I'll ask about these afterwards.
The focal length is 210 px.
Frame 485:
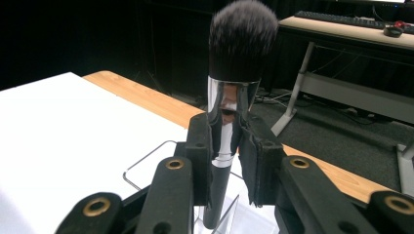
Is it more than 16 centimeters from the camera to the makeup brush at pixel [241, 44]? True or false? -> False.
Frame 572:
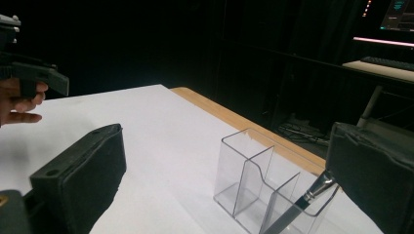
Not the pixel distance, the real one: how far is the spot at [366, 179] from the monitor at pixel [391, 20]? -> Around 168.1 centimeters.
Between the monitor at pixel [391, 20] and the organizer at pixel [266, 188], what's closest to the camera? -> The organizer is closest.
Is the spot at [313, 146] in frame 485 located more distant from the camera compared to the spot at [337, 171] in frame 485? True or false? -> True.
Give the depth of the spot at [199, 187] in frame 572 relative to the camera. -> Estimated at 33.0 centimeters.
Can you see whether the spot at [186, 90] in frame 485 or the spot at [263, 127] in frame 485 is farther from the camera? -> The spot at [186, 90] in frame 485 is more distant.
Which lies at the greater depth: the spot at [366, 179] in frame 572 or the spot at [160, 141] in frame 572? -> It would be the spot at [160, 141] in frame 572.
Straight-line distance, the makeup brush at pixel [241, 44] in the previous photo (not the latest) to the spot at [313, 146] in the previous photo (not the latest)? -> It comes to 155.6 centimeters.
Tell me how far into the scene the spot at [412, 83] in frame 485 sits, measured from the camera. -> Somewhere near 141.8 centimeters.
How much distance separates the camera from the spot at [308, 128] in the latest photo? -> Somewhere near 207.2 centimeters.
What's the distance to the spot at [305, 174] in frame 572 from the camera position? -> It's 25.0 centimeters away.
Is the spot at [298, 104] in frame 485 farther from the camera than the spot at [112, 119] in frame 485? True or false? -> True.
